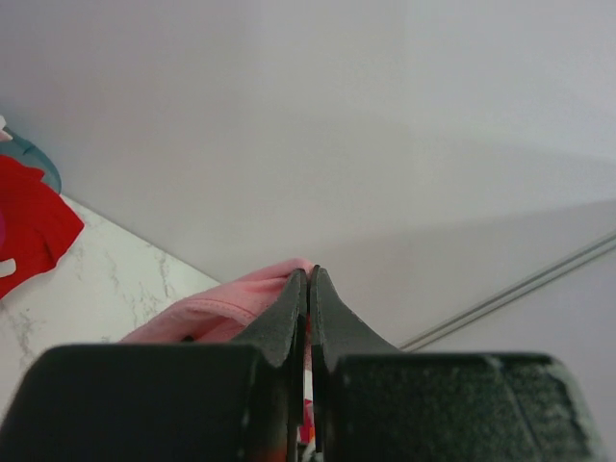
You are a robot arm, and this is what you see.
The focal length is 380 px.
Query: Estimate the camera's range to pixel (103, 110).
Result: 56.3 centimetres
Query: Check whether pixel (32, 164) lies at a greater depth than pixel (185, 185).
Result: no
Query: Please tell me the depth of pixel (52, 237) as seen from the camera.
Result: 49.8 centimetres
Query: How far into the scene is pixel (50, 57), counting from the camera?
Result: 51.0 centimetres
